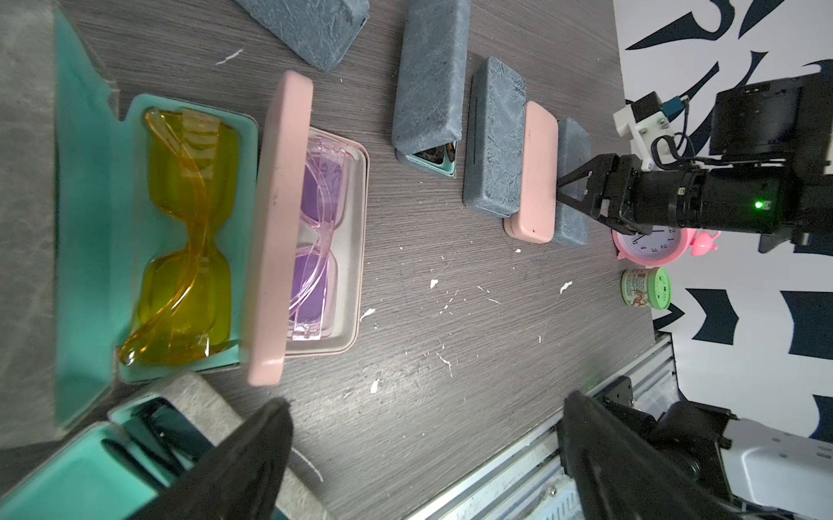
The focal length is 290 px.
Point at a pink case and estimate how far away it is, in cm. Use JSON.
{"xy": [530, 226], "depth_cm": 34.6}
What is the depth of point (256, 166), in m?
0.21
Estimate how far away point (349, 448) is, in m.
0.24
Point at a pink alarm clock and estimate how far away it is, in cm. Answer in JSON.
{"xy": [652, 250], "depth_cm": 48.5}
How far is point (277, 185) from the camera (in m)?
0.15
